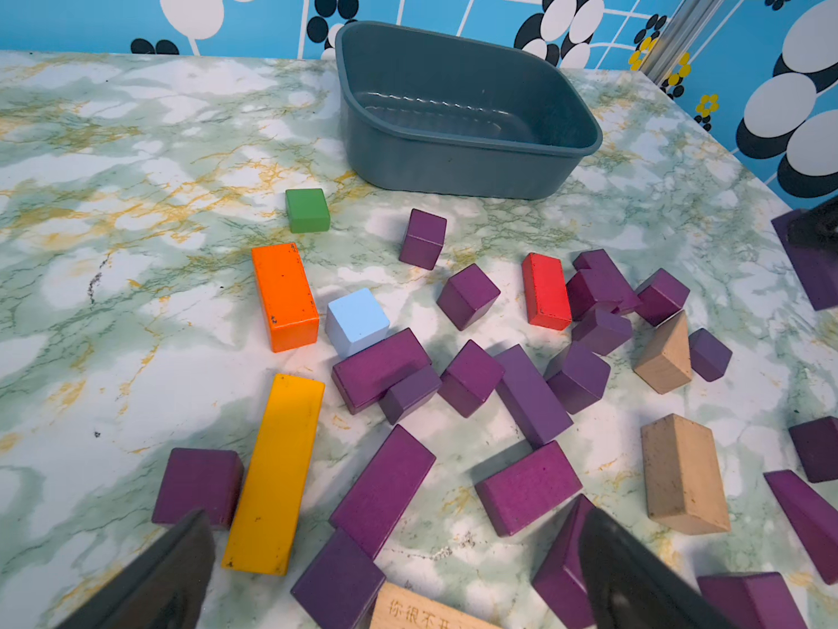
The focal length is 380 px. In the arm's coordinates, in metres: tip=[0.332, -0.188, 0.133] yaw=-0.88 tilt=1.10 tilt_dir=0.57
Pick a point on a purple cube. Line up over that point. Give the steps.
Purple cube: pixel (204, 474)
Going straight down, the gripper lands at: (342, 559)
Offset right in the picture ≈ -0.066 m
Offset up in the picture ≈ 0.030 m
Picture right, in the arm's axes = (cos(yaw), sin(yaw)) = (cos(-0.88), sin(-0.88)) = (0.637, -0.771)
Picture up, in the arm's axes = (-sin(yaw), cos(yaw)) = (0.771, 0.637)
Move = offset right * picture right + offset up * picture up = -0.066 * (0.637, -0.771) + 0.030 * (0.771, 0.637) = (-0.019, 0.070) m
New position = tip + move = (0.332, -0.188) + (-0.019, 0.070) = (0.313, -0.118) m
Distance to move = sqrt((-0.019)^2 + 0.070^2) = 0.073 m
Lined up before the move (within 0.02 m)? 0.073 >= 0.02, so no
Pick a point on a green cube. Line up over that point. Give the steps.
Green cube: pixel (309, 213)
Going straight down, the gripper lands at: (342, 559)
Offset right in the picture ≈ -0.040 m
Offset up in the picture ≈ 0.214 m
Picture right, in the arm's axes = (cos(yaw), sin(yaw)) = (cos(-0.88), sin(-0.88)) = (0.637, -0.771)
Picture up, in the arm's axes = (-sin(yaw), cos(yaw)) = (0.771, 0.637)
Move = offset right * picture right + offset up * picture up = -0.040 * (0.637, -0.771) + 0.214 * (0.771, 0.637) = (0.140, 0.167) m
New position = tip + move = (0.332, -0.188) + (0.140, 0.167) = (0.472, -0.021) m
Distance to move = sqrt(0.140^2 + 0.167^2) = 0.218 m
Lined up before the move (within 0.02 m)? 0.218 >= 0.02, so no
